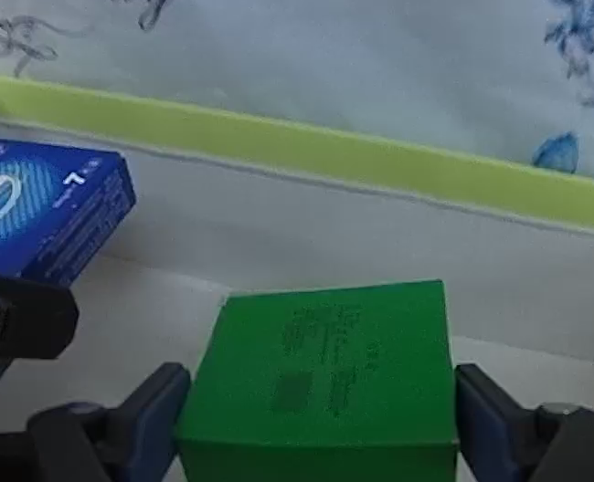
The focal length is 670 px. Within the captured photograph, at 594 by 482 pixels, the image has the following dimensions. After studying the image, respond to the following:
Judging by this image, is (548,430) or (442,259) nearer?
(548,430)

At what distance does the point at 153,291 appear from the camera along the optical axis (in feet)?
0.891

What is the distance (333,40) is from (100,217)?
87mm

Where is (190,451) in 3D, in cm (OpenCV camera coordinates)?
(-1.9, 3.8, 11.8)

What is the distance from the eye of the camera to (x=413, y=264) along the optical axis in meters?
0.230

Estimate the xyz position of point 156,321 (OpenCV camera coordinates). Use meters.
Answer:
(-0.055, 0.032, 0.263)

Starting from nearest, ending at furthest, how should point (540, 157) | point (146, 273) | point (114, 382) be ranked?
point (540, 157)
point (114, 382)
point (146, 273)

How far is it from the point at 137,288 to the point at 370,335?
15.9 centimetres

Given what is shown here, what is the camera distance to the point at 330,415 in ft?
0.388

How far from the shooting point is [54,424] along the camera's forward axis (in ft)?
0.296

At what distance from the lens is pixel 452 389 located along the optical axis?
0.120 meters

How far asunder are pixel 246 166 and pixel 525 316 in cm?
11.0

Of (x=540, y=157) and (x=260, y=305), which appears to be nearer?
(x=260, y=305)

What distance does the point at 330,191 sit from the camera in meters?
0.219

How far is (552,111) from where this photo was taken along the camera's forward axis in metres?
0.189

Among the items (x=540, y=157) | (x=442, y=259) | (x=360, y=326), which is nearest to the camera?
(x=360, y=326)

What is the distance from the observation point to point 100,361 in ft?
0.827

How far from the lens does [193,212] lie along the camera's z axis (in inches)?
9.70

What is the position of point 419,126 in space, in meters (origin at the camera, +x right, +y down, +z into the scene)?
(0.038, -0.036, 0.209)

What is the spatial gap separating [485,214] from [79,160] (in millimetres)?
124

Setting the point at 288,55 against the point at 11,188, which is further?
the point at 288,55

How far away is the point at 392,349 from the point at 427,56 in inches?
3.93

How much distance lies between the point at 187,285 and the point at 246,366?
0.146 meters
